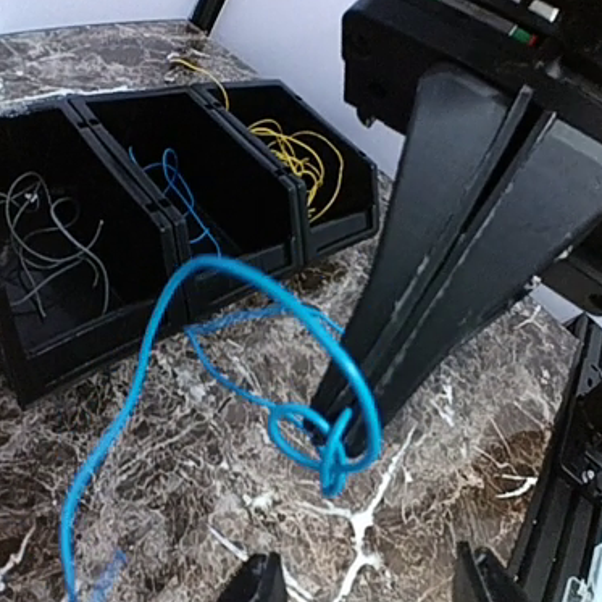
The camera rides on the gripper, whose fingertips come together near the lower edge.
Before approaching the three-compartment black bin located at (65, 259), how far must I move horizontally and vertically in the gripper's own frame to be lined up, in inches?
The sideways and vertical offset from the gripper's axis to the three-compartment black bin located at (65, 259) is 7.5 inches left and 1.1 inches down.

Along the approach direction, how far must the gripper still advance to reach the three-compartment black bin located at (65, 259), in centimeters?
Counting only the direction the gripper points, the three-compartment black bin located at (65, 259) is ahead of the jaw tips by 23.3 centimeters.

